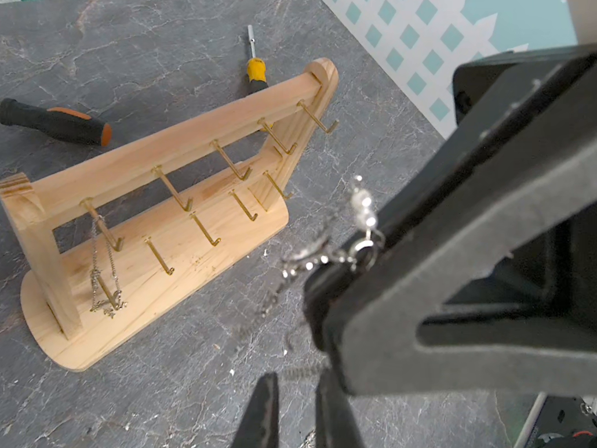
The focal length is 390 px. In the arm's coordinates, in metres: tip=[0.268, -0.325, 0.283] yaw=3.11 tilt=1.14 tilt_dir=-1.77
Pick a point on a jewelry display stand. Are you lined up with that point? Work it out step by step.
Jewelry display stand: at (192, 260)
Where the gripper would land if lowered vertically: (296, 401)
Error right in the image ≈ -0.016 m
Error up in the image ≈ 0.150 m
Image right, in the arm's axes = (cos(yaw), sin(yaw)) = (cos(3.11), sin(3.11)) = (-1.000, 0.032)
Image up, in the arm's axes = (-sin(yaw), cos(yaw)) = (-0.032, -1.000)
Move = error right × image right + error up × image up = -0.016 × (-1.000, 0.032) + 0.150 × (-0.032, -1.000) = (0.011, -0.151) m
Goal = tip + move = (0.268, -0.325) + (0.011, -0.151) = (0.279, -0.476) m
Distance to move = √(0.011² + (-0.151)²) = 0.151 m
Lined up (within 0.02 m)? 0.151 ≥ 0.02, so no
